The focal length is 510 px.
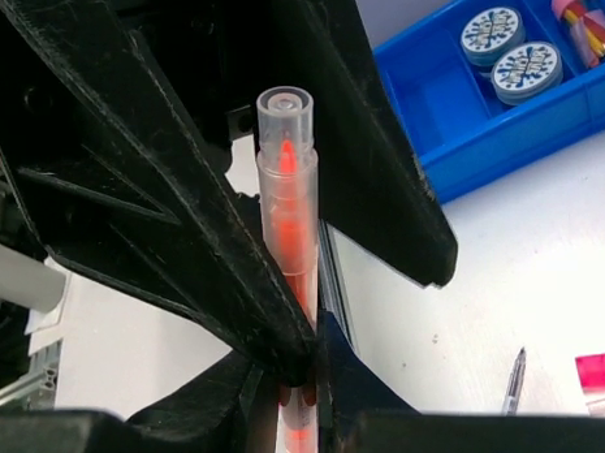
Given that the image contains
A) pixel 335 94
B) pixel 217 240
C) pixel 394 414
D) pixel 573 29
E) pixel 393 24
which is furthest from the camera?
pixel 393 24

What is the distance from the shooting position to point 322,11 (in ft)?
0.380

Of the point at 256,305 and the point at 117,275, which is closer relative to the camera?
the point at 256,305

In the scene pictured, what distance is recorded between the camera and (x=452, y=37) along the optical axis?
0.598 meters

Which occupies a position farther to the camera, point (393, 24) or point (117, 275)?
point (393, 24)

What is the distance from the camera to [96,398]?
734 millimetres

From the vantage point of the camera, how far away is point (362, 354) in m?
0.528

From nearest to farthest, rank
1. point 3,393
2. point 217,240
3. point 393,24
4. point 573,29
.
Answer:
point 217,240
point 573,29
point 393,24
point 3,393

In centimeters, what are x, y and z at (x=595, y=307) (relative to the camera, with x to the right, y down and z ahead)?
(25.1, 7.0, 42.4)

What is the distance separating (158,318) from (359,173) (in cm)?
67.4

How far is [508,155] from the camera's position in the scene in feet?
1.670

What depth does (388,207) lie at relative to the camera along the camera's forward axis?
0.117 m

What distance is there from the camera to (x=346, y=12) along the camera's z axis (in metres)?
0.119

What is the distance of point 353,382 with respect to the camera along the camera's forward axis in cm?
8.9

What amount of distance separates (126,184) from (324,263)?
20.05 inches

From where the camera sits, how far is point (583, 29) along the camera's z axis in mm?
512

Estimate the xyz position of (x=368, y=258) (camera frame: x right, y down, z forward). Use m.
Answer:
(0.076, 0.037, 0.583)

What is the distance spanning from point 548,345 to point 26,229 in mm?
2496

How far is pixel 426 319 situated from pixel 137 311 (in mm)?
462

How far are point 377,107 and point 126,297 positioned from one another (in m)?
0.767

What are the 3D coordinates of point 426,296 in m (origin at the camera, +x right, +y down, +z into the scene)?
(0.128, 0.072, 0.520)

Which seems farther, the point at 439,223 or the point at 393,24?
the point at 393,24
